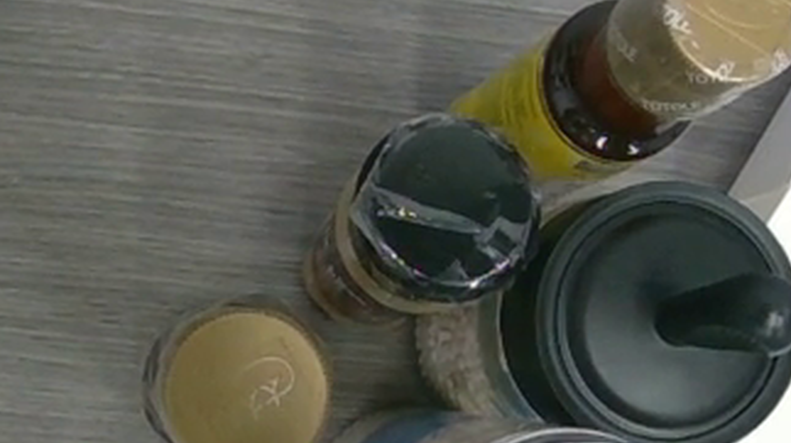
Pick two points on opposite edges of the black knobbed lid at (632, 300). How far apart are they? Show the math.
True span: about 6.1 cm
Edge pixels: (543, 256), (790, 379)
Span in the image = sqrt((790 - 543)^2 + (379 - 256)^2) = 276 px
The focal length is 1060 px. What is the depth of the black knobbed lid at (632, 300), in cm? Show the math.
Distance from the camera = focal length * true span / span in the image = 1060 * 6.1 / 276 = 23.4 cm
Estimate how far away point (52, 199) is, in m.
0.325
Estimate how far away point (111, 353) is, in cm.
32.5
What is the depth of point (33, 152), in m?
0.325
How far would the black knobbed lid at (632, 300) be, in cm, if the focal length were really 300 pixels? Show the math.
Distance from the camera = focal length * true span / span in the image = 300 * 6.1 / 276 = 6.6 cm
